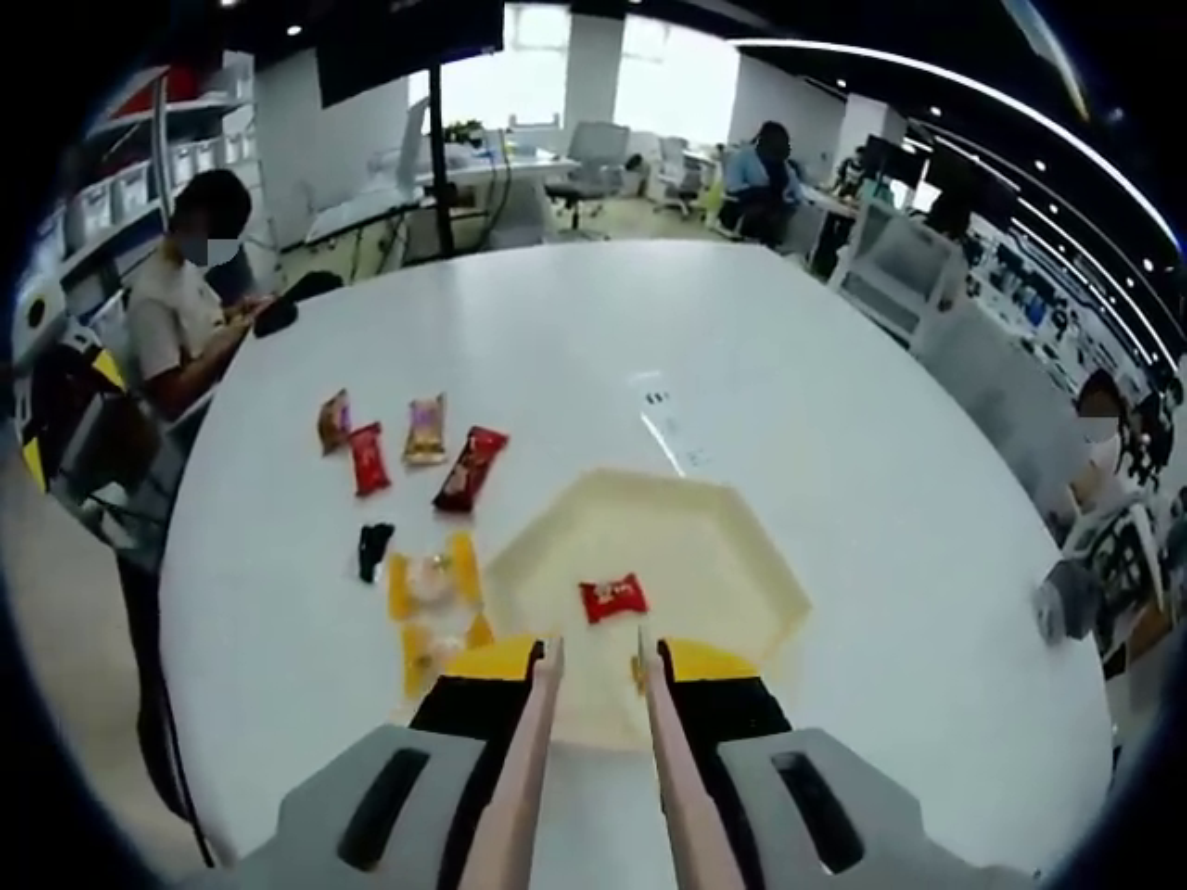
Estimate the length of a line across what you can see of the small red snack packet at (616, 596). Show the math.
True size ≈ 4.0 cm
Opposite edges: (584, 604), (642, 591)
Size in the image = √((642 - 584)² + (604 - 591)²) = 59 px
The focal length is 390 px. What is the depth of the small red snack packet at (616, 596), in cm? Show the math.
Distance = focal length · true size / size in the image = 390 · 4.0 / 59 = 26.4 cm
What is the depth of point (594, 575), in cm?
26.8
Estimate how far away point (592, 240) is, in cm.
252.4
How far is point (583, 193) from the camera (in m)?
2.142
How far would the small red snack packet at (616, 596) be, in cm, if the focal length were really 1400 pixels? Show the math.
Distance = focal length · true size / size in the image = 1400 · 4.0 / 59 = 94.9 cm
